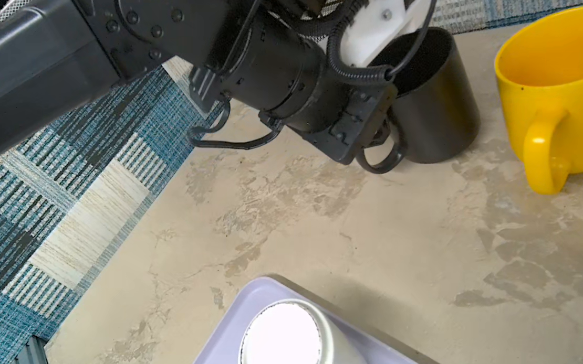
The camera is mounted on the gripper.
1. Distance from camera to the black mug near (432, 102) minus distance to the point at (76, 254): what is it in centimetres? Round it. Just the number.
-31
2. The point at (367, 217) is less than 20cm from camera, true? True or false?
false
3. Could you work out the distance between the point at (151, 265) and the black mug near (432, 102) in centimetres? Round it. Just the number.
46
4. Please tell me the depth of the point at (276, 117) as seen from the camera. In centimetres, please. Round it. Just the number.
27
